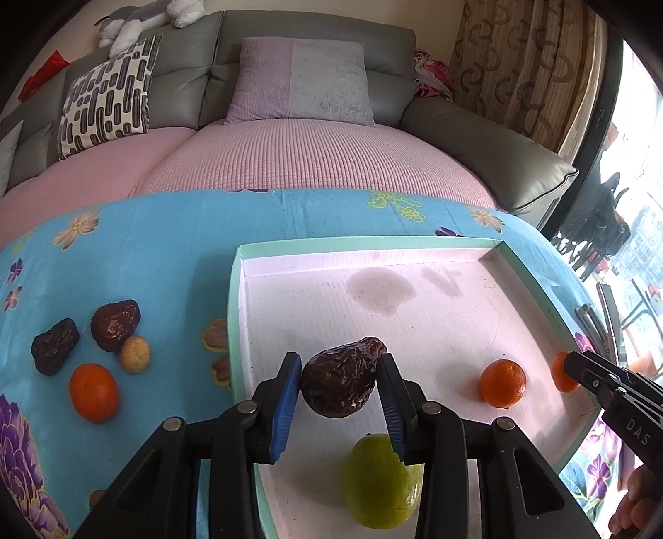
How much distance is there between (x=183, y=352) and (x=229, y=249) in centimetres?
10.1

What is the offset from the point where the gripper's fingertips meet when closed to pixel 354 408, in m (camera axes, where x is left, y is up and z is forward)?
(-0.009, -0.018, -0.024)

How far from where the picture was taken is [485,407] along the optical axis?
14.6cm

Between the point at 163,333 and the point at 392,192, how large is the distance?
0.32m

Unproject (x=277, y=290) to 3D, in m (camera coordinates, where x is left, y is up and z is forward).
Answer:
(0.043, 0.002, 0.185)

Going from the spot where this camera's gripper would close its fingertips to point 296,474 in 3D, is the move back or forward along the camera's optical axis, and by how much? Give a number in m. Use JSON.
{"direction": "back", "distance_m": 0.023}

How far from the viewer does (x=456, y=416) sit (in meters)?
0.07

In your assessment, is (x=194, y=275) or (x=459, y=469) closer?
(x=459, y=469)

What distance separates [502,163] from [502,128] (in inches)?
6.76

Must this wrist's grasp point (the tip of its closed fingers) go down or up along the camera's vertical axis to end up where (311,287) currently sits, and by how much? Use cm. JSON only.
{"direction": "up", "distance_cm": 3.9}

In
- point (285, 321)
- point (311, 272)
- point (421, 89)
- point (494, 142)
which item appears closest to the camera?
point (285, 321)

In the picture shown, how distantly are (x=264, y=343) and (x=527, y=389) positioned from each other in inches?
8.38

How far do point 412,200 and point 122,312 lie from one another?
0.35m

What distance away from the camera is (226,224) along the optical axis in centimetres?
22.8

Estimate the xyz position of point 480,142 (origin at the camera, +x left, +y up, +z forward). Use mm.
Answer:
(-376, 392, 500)

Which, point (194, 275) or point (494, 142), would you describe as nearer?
point (194, 275)

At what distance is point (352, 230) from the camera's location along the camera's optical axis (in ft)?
0.82

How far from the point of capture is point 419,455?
0.209ft

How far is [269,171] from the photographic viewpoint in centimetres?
33.1

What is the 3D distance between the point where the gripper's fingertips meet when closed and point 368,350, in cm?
1.9

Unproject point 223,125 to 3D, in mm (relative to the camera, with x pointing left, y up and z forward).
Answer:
(278, 412, 485)

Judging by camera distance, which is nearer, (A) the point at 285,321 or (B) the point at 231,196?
(A) the point at 285,321

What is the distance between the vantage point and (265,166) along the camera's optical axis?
33.6 centimetres

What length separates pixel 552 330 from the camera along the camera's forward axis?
7.57 inches

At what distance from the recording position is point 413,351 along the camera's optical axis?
17.0 cm

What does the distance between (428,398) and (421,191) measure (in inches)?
13.62

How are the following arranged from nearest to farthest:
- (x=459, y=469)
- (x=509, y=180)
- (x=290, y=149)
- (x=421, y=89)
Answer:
(x=459, y=469) < (x=290, y=149) < (x=509, y=180) < (x=421, y=89)
